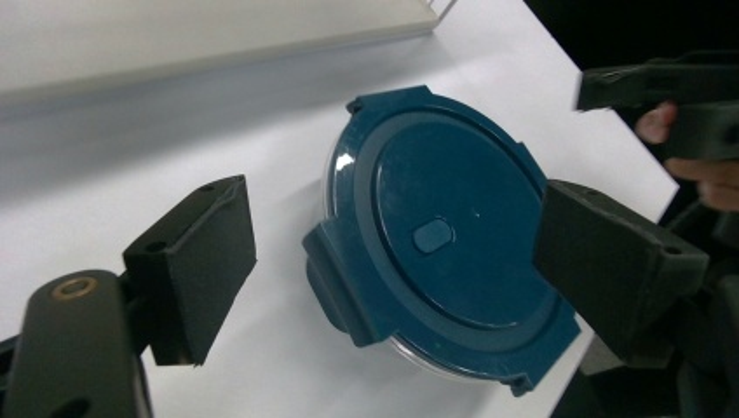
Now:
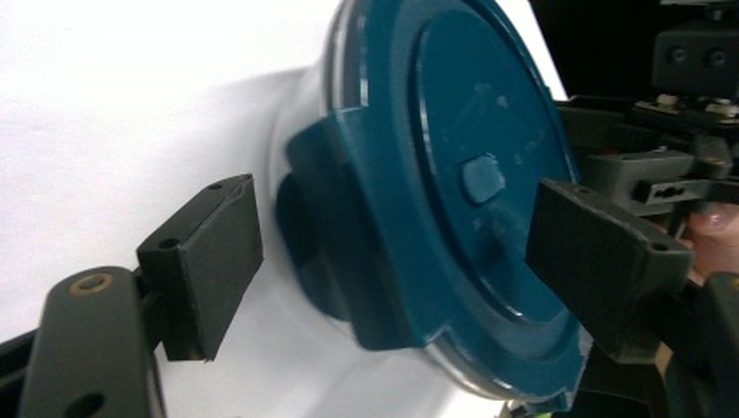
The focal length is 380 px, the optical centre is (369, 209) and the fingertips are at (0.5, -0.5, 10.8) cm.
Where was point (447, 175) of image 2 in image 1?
[404, 243]
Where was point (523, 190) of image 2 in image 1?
[478, 235]
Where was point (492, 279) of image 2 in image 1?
[441, 300]
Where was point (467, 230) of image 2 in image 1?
[418, 271]
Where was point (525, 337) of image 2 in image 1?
[485, 337]
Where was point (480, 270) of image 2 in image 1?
[429, 295]
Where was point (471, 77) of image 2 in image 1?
[429, 164]
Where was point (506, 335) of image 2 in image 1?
[462, 336]
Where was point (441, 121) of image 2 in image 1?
[395, 205]
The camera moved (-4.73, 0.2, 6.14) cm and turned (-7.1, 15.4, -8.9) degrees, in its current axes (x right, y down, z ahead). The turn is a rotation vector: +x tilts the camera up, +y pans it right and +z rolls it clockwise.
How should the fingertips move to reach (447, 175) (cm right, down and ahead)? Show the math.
In image 1: (404, 243)
Lens distortion: small
With the camera's turn undone = (404, 243) rotated by (7.1, -15.4, 8.9) degrees = (299, 193)
Parallax in x = 299 - 447 = -148 px
Pixels from centre = 299 - 369 = -70 px
Depth = (focal length * move right - pixels from centre * move ahead) / parallax = (380 * (-4.73) - (-70) * 6.14) / (-148) = (-1797.4 - (-429.8)) / (-148) = -1367.6 / (-148) = 9.2 cm
Right of the camera = (x - centre x) * depth / focal length = (447 - 369) * 9.2 / 380 = 1.9 cm
Down from the camera = (y - centre y) * depth / focal length = (175 - 209) * 9.2 / 380 = -0.8 cm
Offset = (right, down, depth) - fingertips = (1.9, -0.8, 9.2) - (0.5, -0.5, 10.8) = (1.4, -0.3, -1.6) cm
Between the fingers? yes
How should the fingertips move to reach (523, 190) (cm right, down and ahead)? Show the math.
In image 1: (478, 235)
Lens distortion: small
With the camera's turn undone = (478, 235) rotated by (7.1, -15.4, 8.9) degrees = (372, 196)
Parallax in x = 372 - 523 = -151 px
Pixels from centre = 372 - 369 = 3 px
Depth = (focal length * move right - pixels from centre * move ahead) / parallax = (380 * (-4.73) - 3 * 6.14) / (-151) = (-1797.4 - 18.42) / (-151) = -1815.82 / (-151) = 12.0 cm
Right of the camera = (x - centre x) * depth / focal length = (523 - 369) * 12.0 / 380 = 4.9 cm
Down from the camera = (y - centre y) * depth / focal length = (190 - 209) * 12.0 / 380 = -0.6 cm
Offset = (right, down, depth) - fingertips = (4.9, -0.6, 12.0) - (0.5, -0.5, 10.8) = (4.4, -0.1, 1.2) cm
Between the fingers? maybe
